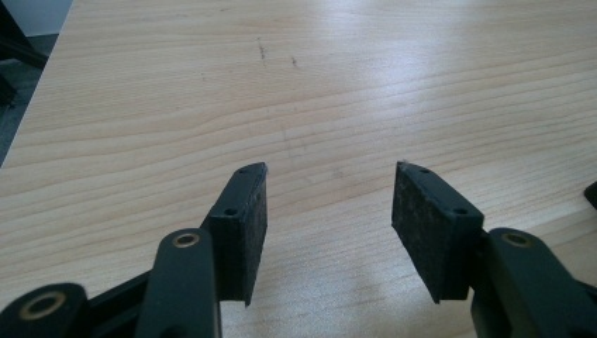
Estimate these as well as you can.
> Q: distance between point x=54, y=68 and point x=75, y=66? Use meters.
Roughly 0.014 m
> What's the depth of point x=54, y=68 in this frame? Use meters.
Roughly 0.212 m
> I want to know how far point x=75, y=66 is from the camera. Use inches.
Roughly 8.4 in
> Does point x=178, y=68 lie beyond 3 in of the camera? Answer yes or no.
Yes
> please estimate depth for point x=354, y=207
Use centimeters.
Roughly 14.6 cm
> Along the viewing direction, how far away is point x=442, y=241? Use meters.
Roughly 0.072 m
